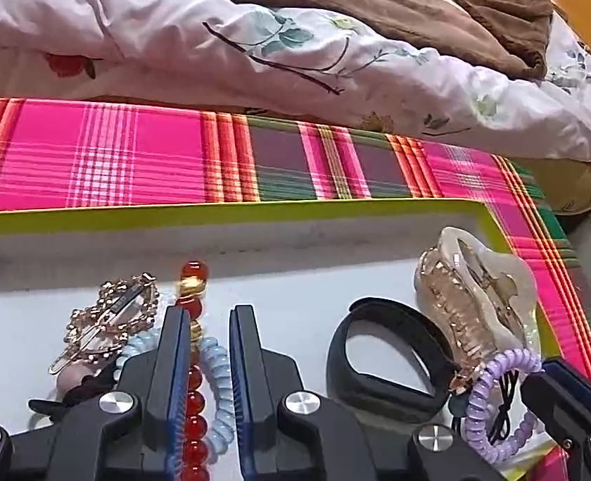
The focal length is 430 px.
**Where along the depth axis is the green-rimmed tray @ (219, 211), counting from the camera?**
0.183 m

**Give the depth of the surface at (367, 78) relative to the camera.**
0.540 m

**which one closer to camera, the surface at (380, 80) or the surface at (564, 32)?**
The surface at (380, 80)

